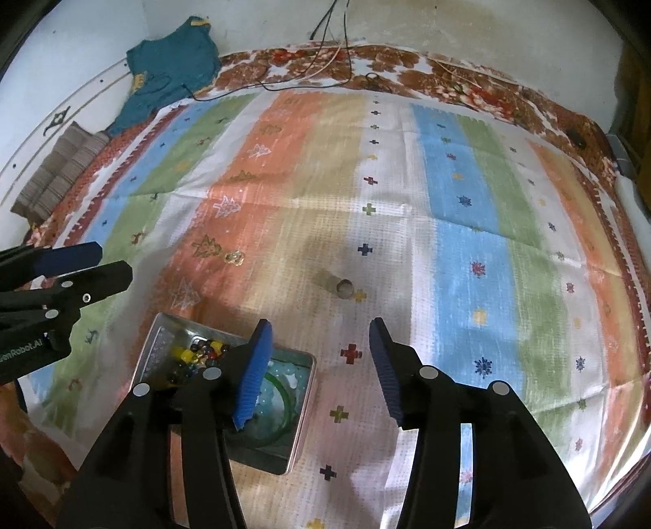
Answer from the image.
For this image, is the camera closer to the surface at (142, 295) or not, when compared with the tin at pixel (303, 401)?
No.
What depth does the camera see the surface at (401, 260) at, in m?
Roughly 0.266 m.
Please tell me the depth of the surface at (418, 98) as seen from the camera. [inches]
Roughly 19.6 in.
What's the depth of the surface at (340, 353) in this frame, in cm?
Roughly 22.3 cm.
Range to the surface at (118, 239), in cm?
Roughly 29.8 cm.
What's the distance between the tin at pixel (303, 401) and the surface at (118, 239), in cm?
Roughly 37.3 cm.
